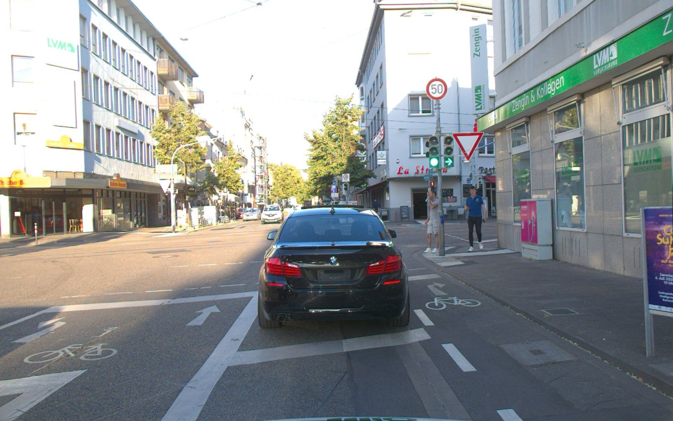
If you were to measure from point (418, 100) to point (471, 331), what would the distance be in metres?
39.7

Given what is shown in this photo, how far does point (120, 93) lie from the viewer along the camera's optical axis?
134 ft

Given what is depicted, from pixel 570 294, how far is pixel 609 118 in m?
3.66

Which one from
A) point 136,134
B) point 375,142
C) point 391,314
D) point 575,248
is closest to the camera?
point 391,314

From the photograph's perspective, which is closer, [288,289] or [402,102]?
[288,289]

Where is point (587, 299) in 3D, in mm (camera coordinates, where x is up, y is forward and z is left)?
(-1212, 7783, -3372)

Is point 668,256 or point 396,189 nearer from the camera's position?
point 668,256

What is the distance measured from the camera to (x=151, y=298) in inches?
377

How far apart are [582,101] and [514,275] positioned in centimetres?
358

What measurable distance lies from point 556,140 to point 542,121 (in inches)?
33.7

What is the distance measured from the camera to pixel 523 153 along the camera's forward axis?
50.3 feet

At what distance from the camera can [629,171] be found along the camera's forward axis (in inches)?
383

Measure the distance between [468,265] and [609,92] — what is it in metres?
4.54

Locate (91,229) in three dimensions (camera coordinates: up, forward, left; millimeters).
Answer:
(-1377, 35728, 15830)

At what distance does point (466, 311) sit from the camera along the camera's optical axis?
7800mm

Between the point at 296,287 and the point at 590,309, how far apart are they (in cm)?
375

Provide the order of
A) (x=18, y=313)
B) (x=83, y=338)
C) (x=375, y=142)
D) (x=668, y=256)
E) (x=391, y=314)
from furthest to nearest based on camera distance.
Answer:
1. (x=375, y=142)
2. (x=18, y=313)
3. (x=83, y=338)
4. (x=391, y=314)
5. (x=668, y=256)

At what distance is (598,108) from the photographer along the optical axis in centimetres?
1055

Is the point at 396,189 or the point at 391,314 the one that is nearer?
the point at 391,314

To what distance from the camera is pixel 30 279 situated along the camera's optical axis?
495 inches

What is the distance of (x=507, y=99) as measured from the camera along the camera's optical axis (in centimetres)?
1562

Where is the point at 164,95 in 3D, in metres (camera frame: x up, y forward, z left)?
(9.50, 50.89, 15.95)

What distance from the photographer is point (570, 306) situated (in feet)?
23.8
